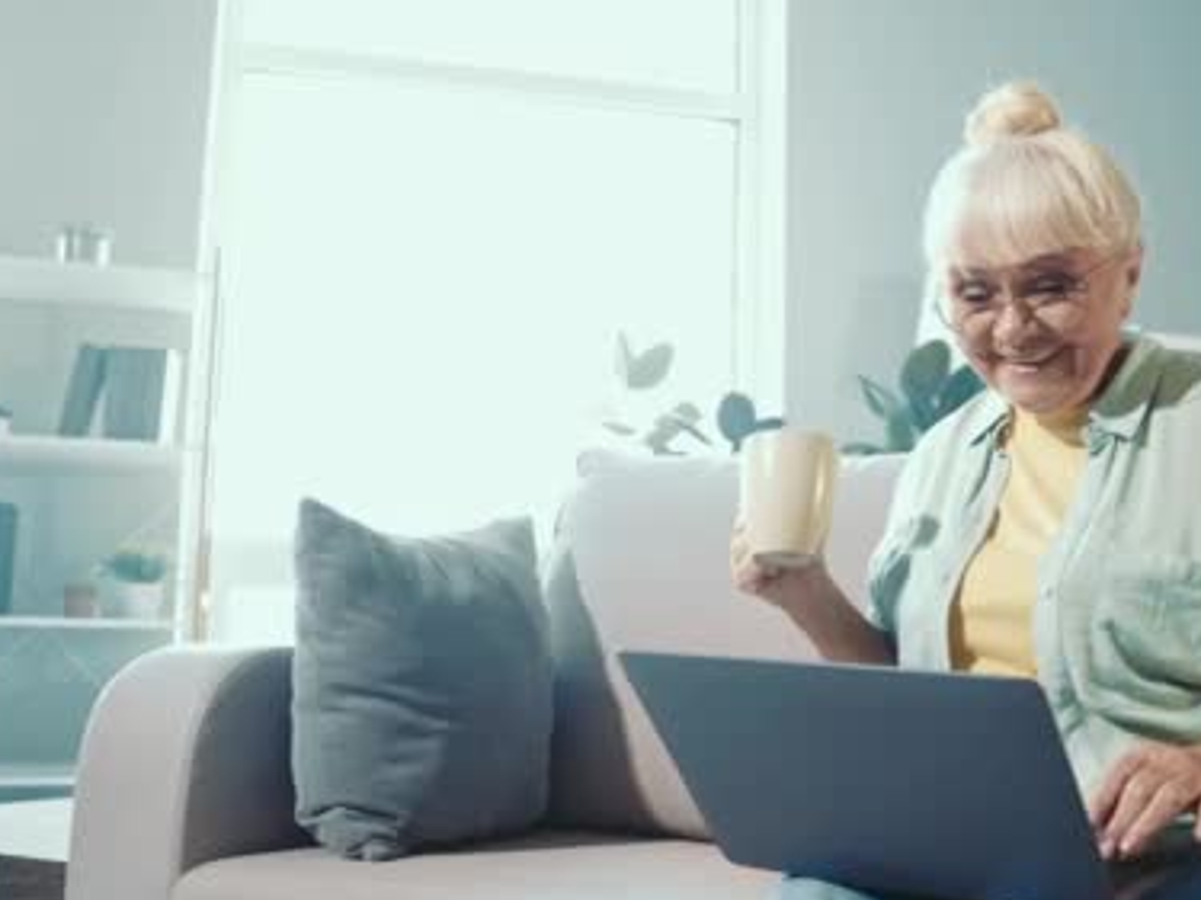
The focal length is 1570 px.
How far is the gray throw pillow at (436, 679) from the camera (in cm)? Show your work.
Edge pixels: (357, 519), (359, 861)
Real size ~ 34.8 cm
Size in pixels = sqrt((359 - 357)**2 + (861 - 519)**2) = 342 px
Depth = focal length * real size / size in pixels = 1570 * 34.8 / 342 = 159.8 cm
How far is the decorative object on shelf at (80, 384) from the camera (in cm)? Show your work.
Edge pixels: (95, 344), (72, 437)
Real size ~ 19.5 cm
Size in pixels = sqrt((95 - 72)**2 + (437 - 344)**2) = 96 px
Depth = focal length * real size / size in pixels = 1570 * 19.5 / 96 = 318.9 cm
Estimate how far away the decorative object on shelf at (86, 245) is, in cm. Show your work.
Edge pixels: (54, 241), (112, 247)
Real size ~ 12.1 cm
Size in pixels = sqrt((112 - 54)**2 + (247 - 241)**2) = 58 px
Depth = focal length * real size / size in pixels = 1570 * 12.1 / 58 = 327.5 cm
